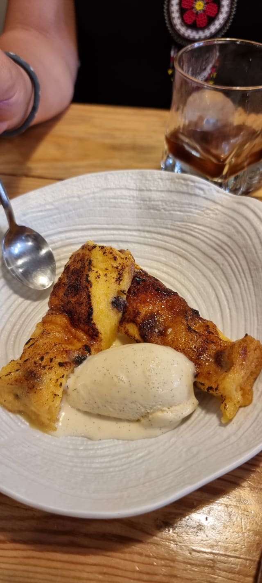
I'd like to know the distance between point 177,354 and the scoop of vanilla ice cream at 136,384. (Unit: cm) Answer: About 3.2 cm.
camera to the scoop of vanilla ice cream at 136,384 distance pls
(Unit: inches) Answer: About 11.4 in.
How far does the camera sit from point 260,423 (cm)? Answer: About 26.3 cm.
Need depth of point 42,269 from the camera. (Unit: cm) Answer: About 37.4 cm.
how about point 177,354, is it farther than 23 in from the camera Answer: No.
